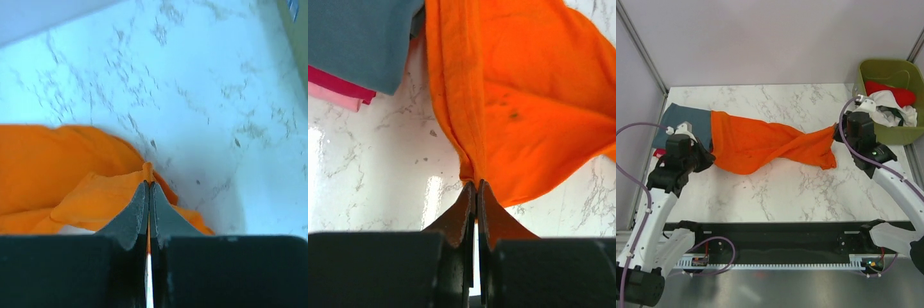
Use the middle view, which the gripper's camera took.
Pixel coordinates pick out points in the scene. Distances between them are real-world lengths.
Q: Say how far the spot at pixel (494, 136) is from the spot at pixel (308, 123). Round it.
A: 22 cm.
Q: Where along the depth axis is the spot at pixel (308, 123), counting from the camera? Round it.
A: 27 cm.
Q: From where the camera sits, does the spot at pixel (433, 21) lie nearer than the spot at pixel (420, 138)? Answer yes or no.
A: Yes.
